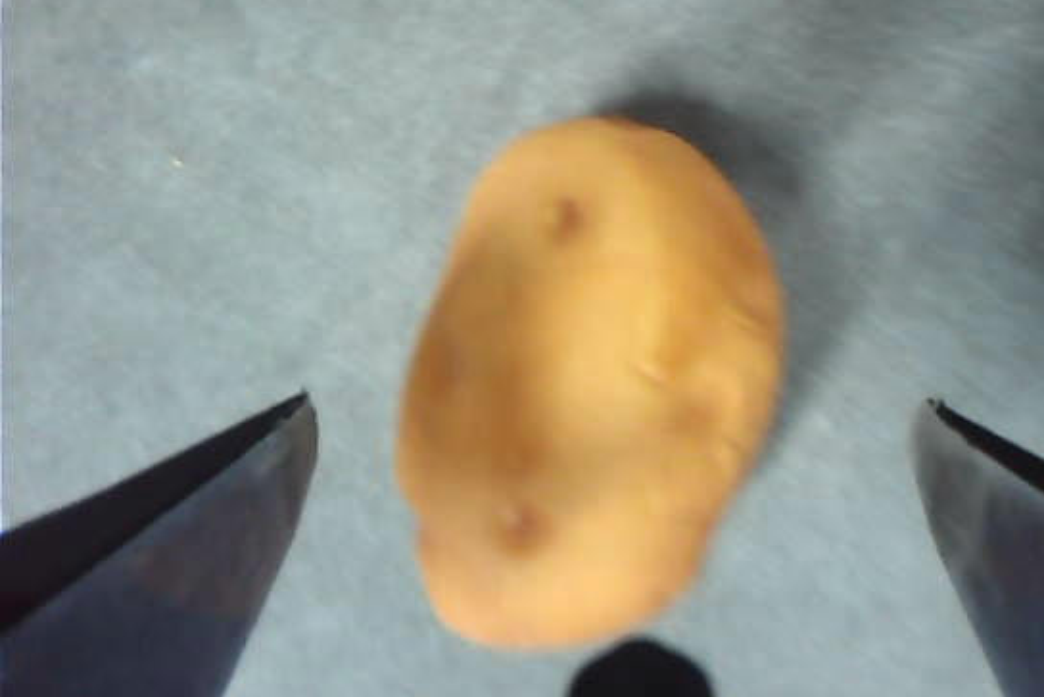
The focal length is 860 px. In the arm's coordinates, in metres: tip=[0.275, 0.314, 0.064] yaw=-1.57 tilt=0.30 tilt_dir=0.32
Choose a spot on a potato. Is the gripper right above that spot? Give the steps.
Potato: pixel (597, 371)
Where the gripper would land: (628, 417)
Gap right in the image ≈ -0.004 m
Gap up in the image ≈ 0.008 m
Image right, in the arm's axes = (cos(yaw), sin(yaw)) = (cos(-1.57), sin(-1.57)) = (0.001, -1.000)
Image up, in the arm's axes = (-sin(yaw), cos(yaw)) = (1.000, 0.001)
Move = gap right * image right + gap up * image up = -0.004 * (0.001, -1.000) + 0.008 * (1.000, 0.001) = (0.008, 0.004) m
Goal = tip + move = (0.275, 0.314) + (0.008, 0.004) = (0.283, 0.318) m
Distance to move = sqrt(0.008^2 + 0.004^2) = 0.009 m
Lined up (within 0.02 m)? 0.009 < 0.02, so yes
